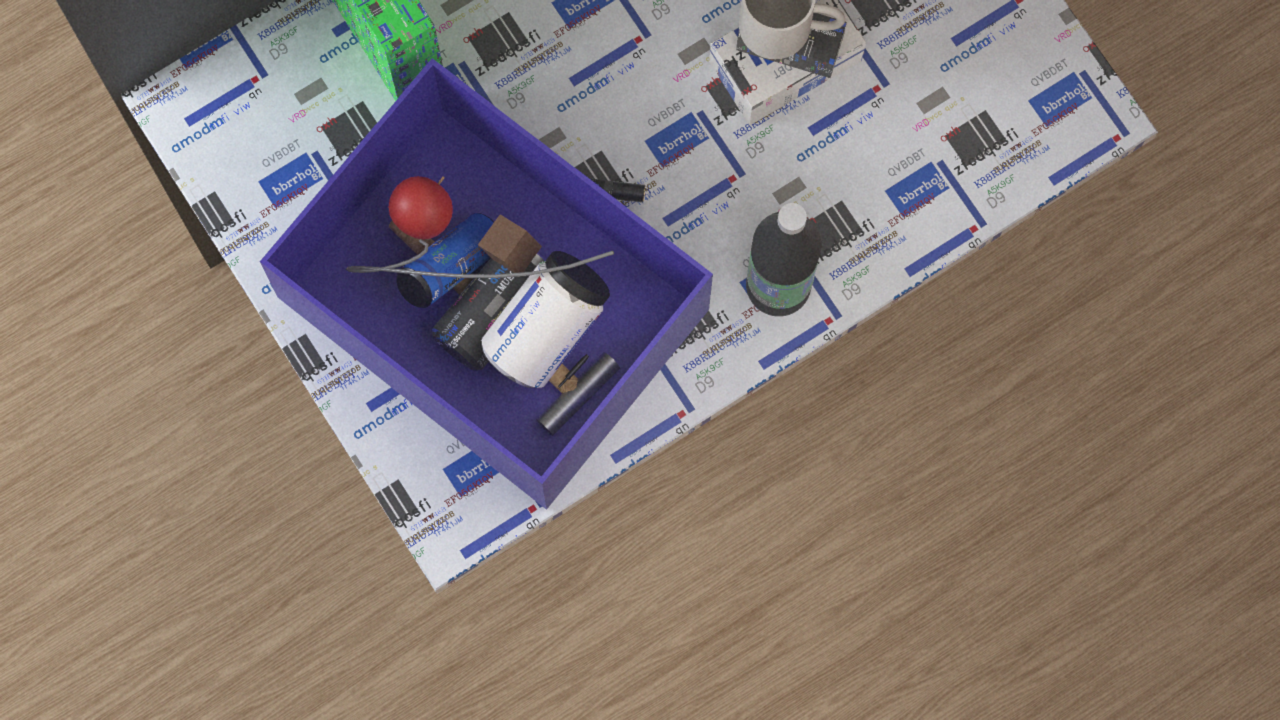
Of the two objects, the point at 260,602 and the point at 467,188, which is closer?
the point at 467,188

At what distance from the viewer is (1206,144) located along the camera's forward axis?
14.073 ft

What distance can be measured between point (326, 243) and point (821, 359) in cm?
104.0

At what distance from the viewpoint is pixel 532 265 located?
3.33 meters

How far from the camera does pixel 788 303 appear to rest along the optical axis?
3.33m

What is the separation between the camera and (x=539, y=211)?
3.42 m

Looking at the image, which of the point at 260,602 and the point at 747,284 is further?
the point at 260,602

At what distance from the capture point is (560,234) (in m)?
3.41

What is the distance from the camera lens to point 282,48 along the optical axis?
346.1 cm

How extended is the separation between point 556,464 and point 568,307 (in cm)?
17.7

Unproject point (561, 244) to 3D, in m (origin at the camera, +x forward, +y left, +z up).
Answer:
(3.408, 0.091, 0.134)

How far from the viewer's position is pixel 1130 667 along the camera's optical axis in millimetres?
4124

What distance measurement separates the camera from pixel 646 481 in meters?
4.18

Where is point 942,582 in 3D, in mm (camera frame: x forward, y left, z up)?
(4150, -428, -315)

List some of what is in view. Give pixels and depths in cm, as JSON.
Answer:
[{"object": "mug", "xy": [782, 25], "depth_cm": 333.6}, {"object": "battery", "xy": [622, 190], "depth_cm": 340.4}]

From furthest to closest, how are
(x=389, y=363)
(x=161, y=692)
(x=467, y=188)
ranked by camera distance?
(x=161, y=692)
(x=467, y=188)
(x=389, y=363)

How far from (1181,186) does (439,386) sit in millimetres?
1393

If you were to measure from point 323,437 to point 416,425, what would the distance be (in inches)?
33.52
